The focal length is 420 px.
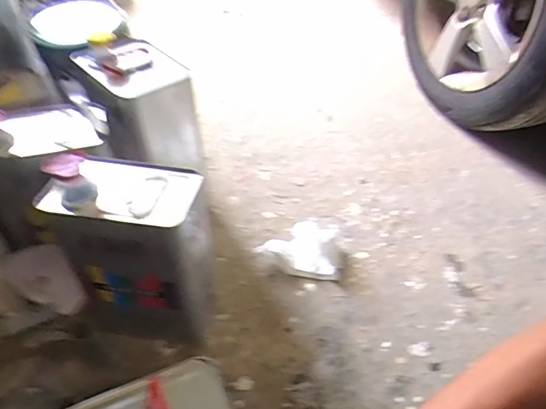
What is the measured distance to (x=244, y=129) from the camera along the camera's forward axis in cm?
165.0

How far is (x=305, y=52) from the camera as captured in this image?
4.917ft

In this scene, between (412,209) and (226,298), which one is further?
(412,209)

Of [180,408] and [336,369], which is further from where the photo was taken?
[336,369]

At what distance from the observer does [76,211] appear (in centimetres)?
51.2

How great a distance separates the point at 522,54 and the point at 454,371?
0.658 meters

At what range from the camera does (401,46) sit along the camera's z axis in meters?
1.204

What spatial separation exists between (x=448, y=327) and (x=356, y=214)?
0.284 m

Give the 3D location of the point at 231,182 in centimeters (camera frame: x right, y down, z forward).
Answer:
(-8.3, -4.4, 87.8)

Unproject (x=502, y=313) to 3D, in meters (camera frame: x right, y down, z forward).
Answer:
(0.394, 0.187, 0.696)

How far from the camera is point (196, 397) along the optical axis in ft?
1.494

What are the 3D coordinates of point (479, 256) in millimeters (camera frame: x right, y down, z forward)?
(397, 100, 783)

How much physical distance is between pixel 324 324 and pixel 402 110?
2.152 feet

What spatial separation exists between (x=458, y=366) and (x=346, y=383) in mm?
177

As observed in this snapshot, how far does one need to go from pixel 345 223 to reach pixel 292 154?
0.780ft

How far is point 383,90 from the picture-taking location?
1134mm

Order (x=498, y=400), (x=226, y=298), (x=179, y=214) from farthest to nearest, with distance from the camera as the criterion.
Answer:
(x=226, y=298) > (x=179, y=214) > (x=498, y=400)

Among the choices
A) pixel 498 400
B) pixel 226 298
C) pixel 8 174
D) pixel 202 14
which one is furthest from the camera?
pixel 202 14

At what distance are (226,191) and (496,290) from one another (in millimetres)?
540

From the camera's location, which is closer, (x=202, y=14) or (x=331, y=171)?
(x=331, y=171)

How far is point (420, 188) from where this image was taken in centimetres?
91.9

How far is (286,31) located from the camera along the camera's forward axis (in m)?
1.446

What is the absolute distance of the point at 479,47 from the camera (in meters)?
0.946
